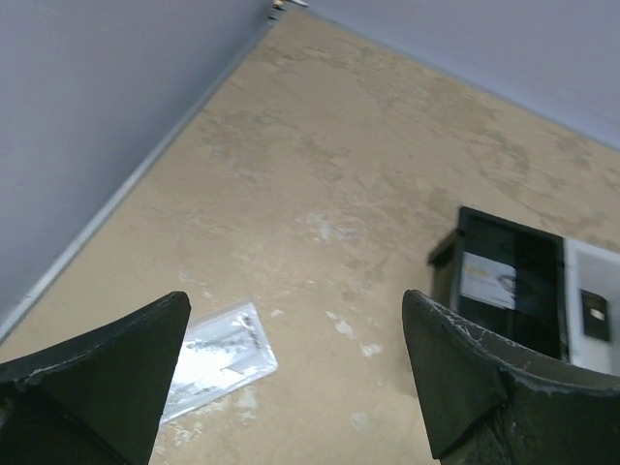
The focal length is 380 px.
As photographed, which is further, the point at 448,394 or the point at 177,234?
the point at 177,234

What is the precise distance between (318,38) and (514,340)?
0.52 metres

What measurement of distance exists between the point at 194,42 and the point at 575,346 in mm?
559

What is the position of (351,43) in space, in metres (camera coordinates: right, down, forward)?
(0.059, -0.312, 0.606)

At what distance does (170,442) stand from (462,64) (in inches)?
25.87

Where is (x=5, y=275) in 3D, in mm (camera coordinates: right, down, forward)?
(-308, 39, 370)

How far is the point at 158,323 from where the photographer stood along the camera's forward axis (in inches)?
4.58

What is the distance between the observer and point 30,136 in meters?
0.34

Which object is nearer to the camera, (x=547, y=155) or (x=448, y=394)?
(x=448, y=394)

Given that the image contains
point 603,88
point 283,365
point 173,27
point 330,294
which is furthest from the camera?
point 603,88

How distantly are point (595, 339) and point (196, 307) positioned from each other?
1.488 feet

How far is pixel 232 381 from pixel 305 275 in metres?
0.13

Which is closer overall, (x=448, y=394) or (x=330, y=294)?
(x=448, y=394)

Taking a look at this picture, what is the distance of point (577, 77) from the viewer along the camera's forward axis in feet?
1.82

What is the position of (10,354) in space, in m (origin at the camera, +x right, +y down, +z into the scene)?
(-0.285, 0.110, 0.348)

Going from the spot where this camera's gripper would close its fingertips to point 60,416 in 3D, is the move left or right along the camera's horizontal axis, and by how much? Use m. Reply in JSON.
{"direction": "left", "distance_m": 0.040}

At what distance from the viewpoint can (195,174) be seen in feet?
1.51

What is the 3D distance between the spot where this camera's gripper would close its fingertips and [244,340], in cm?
25.3

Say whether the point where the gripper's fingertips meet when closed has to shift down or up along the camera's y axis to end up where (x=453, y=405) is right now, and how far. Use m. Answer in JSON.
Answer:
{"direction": "down", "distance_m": 0.018}

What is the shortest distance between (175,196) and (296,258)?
161 millimetres

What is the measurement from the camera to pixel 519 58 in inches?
22.41

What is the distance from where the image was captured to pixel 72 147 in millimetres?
384

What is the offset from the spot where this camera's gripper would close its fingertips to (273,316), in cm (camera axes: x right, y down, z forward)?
(-3.5, 6.0, 25.0)

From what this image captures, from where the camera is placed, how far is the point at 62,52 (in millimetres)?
330

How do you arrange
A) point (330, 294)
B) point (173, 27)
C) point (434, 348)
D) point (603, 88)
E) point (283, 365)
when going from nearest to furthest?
point (434, 348)
point (283, 365)
point (330, 294)
point (173, 27)
point (603, 88)

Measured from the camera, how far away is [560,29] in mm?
515

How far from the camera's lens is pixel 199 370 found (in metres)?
0.36
